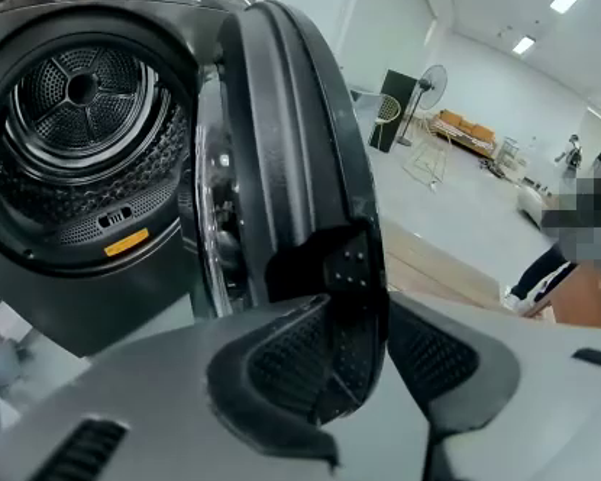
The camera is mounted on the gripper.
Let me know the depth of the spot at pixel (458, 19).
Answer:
224.2 cm
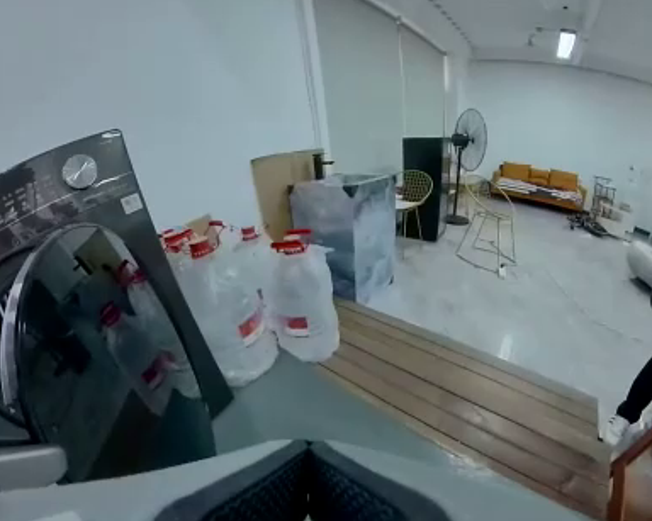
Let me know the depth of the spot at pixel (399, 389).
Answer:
85.6 cm
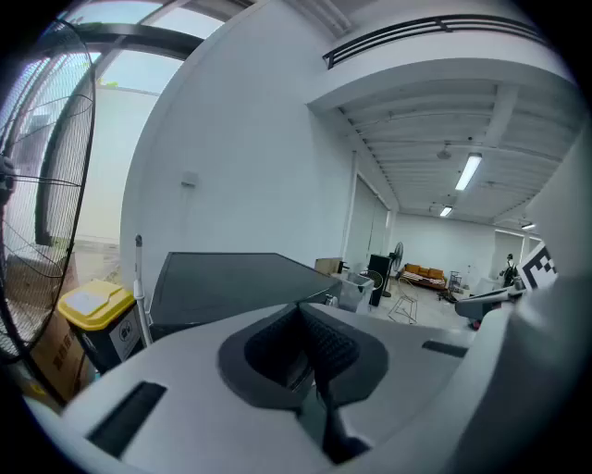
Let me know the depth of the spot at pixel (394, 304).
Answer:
258.3 cm
